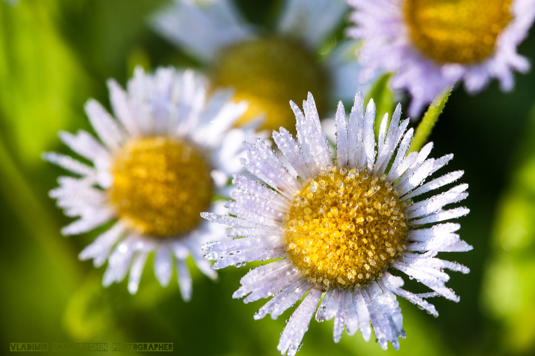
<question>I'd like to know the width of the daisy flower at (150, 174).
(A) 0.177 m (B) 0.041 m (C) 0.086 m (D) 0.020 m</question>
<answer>D</answer>
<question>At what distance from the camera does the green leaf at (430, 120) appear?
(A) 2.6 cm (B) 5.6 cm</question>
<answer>B</answer>
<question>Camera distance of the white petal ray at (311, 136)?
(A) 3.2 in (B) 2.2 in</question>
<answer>B</answer>
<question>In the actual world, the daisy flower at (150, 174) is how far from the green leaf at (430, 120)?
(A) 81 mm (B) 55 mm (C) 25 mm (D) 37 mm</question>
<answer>C</answer>
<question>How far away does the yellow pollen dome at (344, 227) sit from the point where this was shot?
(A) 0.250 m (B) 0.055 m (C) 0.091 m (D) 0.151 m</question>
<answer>B</answer>
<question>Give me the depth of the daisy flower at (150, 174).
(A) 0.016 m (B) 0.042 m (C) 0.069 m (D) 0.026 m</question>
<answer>C</answer>
